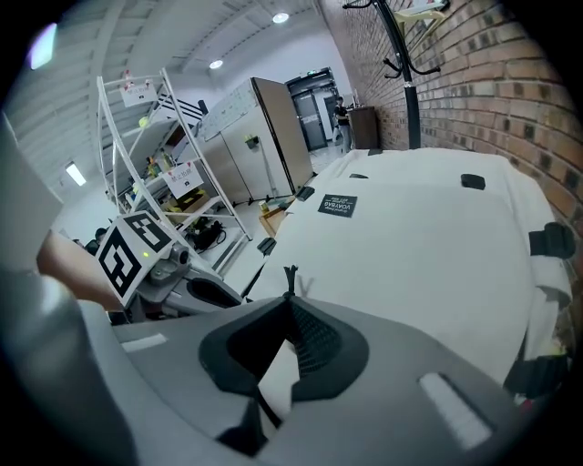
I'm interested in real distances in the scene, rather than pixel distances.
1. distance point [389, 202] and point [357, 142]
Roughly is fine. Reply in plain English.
Straight line: 2.7 m.
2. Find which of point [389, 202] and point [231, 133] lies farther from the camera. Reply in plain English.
The more distant is point [231, 133].
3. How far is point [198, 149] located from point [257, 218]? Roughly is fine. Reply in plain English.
It comes to 1.2 m.
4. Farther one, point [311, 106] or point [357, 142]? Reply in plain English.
I'd go with point [311, 106].
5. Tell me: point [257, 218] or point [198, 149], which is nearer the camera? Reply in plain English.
Closer: point [198, 149]
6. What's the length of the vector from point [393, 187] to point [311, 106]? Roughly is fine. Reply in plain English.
roughly 5.4 m
